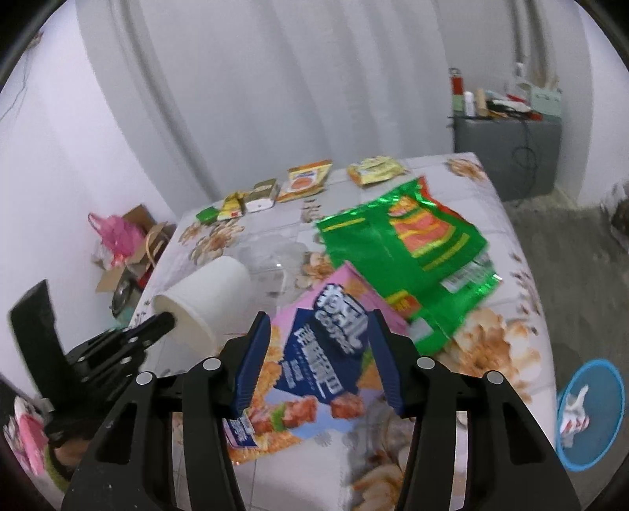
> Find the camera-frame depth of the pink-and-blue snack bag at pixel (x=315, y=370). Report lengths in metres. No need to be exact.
Approximately 0.20 m.
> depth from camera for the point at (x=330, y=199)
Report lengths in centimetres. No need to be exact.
Approximately 41 cm.
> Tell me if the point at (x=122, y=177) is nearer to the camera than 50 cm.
No.
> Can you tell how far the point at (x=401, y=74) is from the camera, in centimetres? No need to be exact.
Approximately 68 cm.
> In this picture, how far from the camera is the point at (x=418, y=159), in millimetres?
Approximately 415 mm.
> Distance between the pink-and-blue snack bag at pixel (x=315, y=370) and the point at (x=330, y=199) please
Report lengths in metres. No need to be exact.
Approximately 0.29 m.
